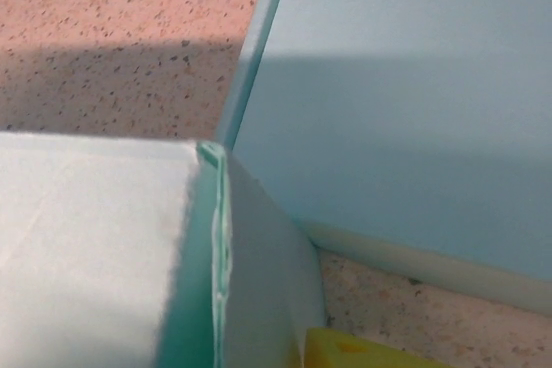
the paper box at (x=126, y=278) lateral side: left
